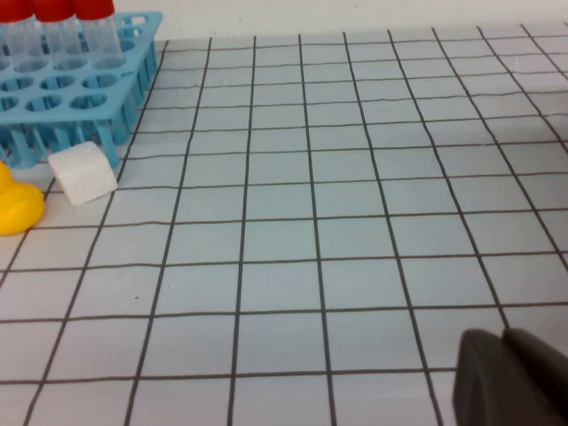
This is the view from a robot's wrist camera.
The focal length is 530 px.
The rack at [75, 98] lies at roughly 13.2 in from the camera.
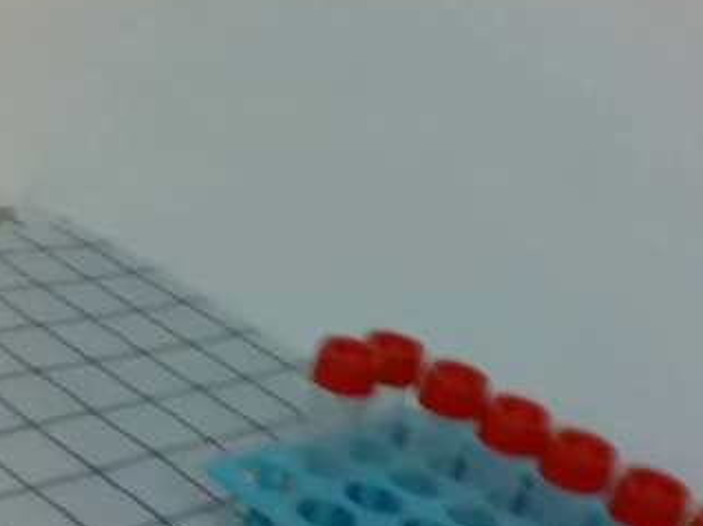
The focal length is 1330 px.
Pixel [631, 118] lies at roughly 22.6 in from the camera.
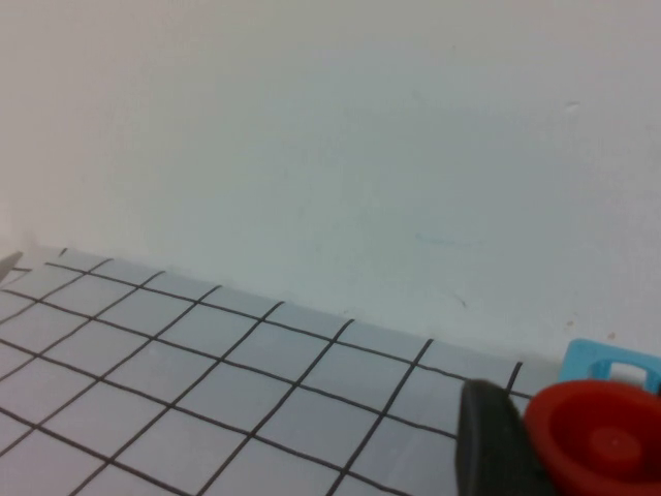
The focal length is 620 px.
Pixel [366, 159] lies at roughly 12.2 in from the camera.
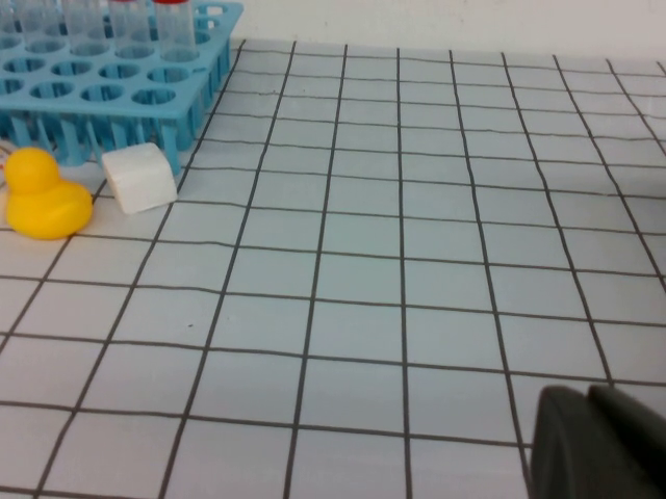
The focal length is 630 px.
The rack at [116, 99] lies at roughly 13.7 in from the camera.
